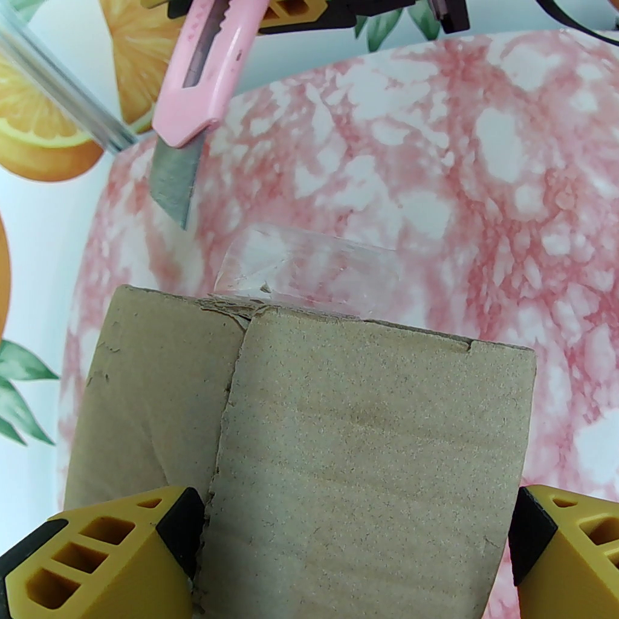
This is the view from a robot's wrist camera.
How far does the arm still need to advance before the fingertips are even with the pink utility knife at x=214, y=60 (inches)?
About 1.9 in.
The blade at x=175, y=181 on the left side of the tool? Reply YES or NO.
YES
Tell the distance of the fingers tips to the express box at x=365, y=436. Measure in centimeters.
That's about 2.3 cm.
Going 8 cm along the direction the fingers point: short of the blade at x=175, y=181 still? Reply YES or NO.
NO
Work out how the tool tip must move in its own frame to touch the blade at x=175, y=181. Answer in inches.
It's 1.6 in left, 2.7 in up and 1.6 in forward in the gripper's frame.
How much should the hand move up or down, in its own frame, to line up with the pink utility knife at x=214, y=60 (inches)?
You'd move 4.0 in up.
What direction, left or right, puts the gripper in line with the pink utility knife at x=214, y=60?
Left!
